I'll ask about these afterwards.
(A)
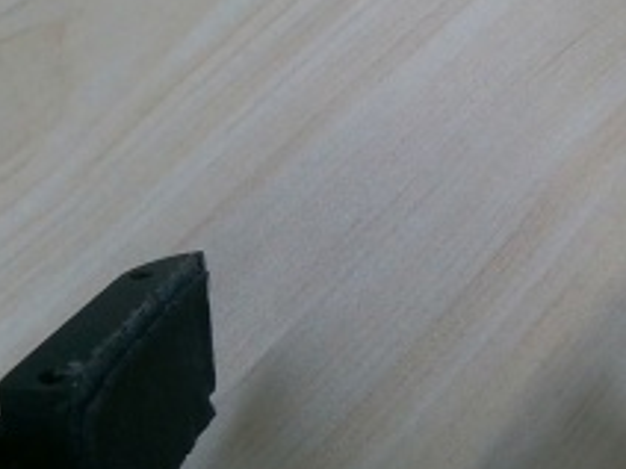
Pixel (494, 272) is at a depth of 121 mm.
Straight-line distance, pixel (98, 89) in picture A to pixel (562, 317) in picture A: 109 mm.
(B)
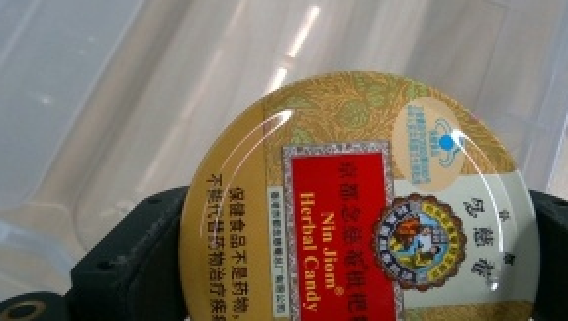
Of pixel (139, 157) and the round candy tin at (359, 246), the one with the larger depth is pixel (139, 157).
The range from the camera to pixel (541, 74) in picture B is 231 mm.
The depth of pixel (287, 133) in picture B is 79 mm.
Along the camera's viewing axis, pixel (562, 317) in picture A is 116 mm out.
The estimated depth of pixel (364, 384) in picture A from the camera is 116 mm.
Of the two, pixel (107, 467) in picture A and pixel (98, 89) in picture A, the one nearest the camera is pixel (107, 467) in picture A.
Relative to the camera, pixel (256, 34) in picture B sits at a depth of 253 mm.
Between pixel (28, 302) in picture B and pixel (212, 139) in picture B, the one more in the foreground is pixel (28, 302) in picture B.
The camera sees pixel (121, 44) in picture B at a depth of 259 mm.
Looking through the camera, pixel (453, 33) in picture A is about 146 mm away.
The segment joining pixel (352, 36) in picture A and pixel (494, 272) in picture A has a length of 65 mm.
